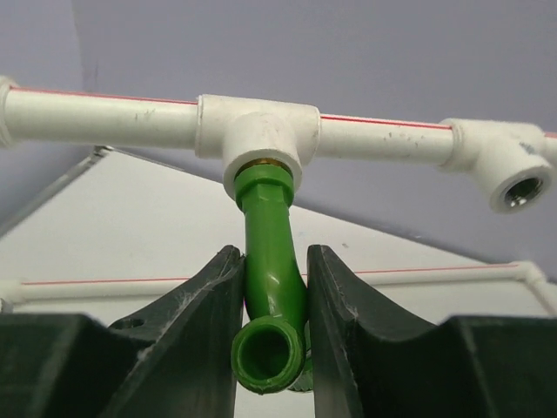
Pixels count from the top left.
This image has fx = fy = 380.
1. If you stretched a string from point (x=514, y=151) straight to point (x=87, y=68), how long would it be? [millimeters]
766 mm.
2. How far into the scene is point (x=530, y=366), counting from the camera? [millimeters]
31 mm.
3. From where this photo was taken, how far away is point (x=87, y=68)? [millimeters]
729 mm.
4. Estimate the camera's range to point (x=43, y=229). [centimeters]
61.7 cm.
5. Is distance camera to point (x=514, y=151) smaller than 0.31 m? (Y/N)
Y.
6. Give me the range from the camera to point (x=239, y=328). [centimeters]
11.5 cm.
